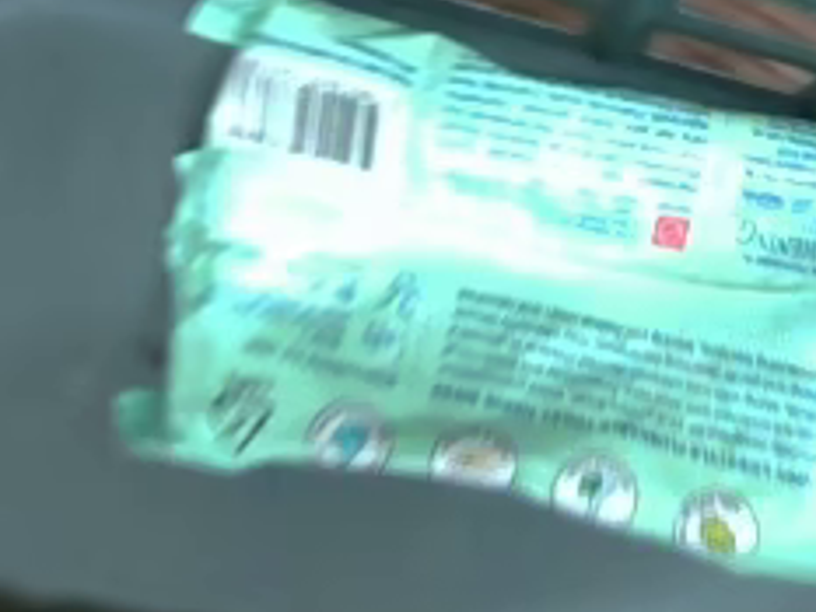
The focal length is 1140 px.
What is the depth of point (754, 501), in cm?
16.5
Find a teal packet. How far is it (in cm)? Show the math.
Location: (548, 288)
Edges: (496, 486), (573, 88)
Apparent span = sqrt((573 - 496)^2 + (486 - 88)^2) = 405 px
Physical span: about 6.1 cm
Depth = focal length * physical span / apparent span = 1140 * 6.1 / 405 = 17.2 cm
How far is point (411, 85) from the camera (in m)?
0.171
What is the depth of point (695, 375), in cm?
16.8
